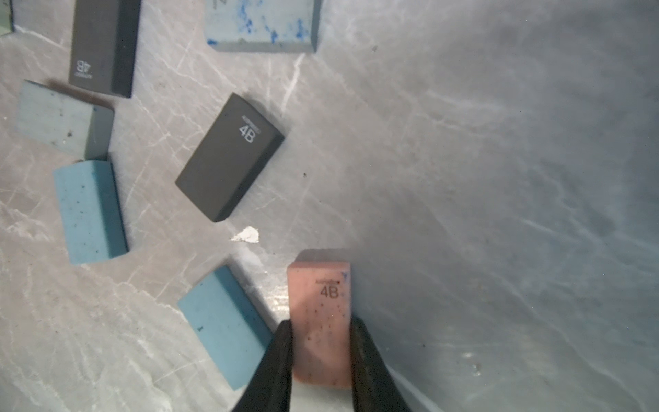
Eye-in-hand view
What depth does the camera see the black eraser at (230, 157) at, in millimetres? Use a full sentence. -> In this image, the depth of the black eraser at (230, 157) is roughly 93 mm.
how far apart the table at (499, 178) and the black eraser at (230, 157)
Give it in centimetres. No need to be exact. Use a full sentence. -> A straight line from the table at (499, 178) to the black eraser at (230, 157) would be 10 cm long.
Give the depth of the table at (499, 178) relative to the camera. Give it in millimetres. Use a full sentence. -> The estimated depth of the table at (499, 178) from the camera is 84 mm.
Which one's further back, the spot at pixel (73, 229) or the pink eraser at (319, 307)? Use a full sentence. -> Between the spot at pixel (73, 229) and the pink eraser at (319, 307), the more distant from the lens is the spot at pixel (73, 229).
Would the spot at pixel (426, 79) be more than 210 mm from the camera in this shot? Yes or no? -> No.
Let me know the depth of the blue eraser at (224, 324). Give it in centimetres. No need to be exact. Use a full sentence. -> The distance between the lens and the blue eraser at (224, 324) is 10 cm.
